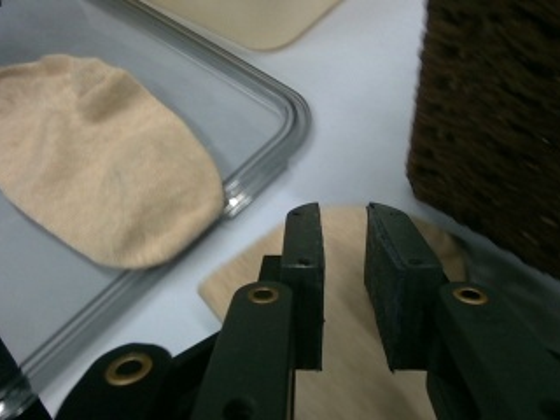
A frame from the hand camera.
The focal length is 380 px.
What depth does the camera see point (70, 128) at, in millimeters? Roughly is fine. ~199 millimeters.
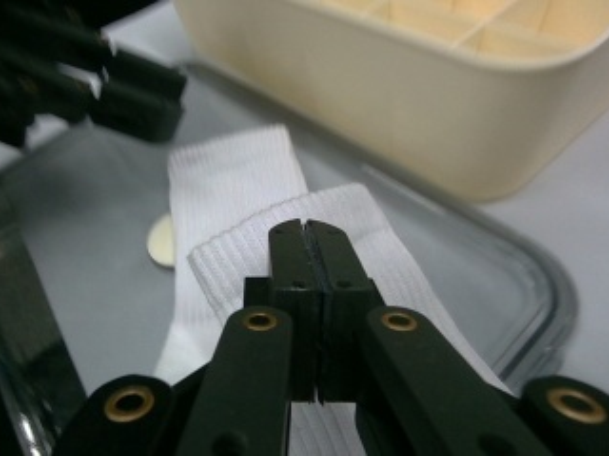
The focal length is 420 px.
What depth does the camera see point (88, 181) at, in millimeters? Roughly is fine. ~250 millimeters.
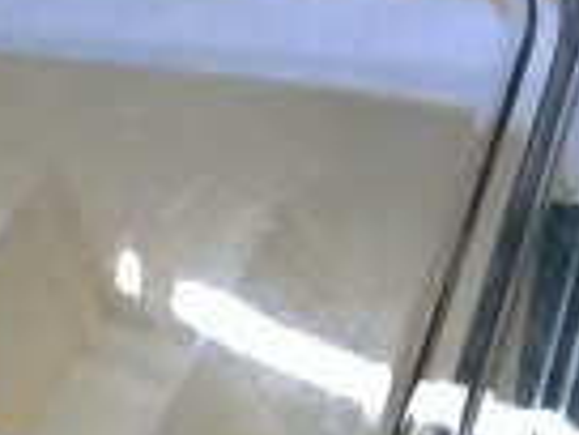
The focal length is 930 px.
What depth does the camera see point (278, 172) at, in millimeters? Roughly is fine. ~169 millimeters.
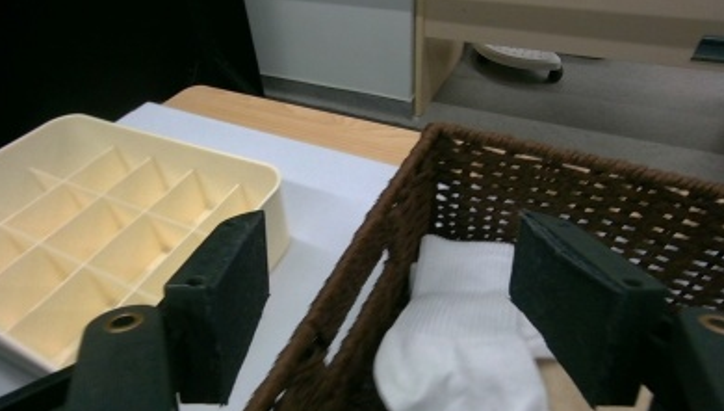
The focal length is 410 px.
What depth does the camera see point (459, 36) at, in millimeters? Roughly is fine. ~1343 millimeters.
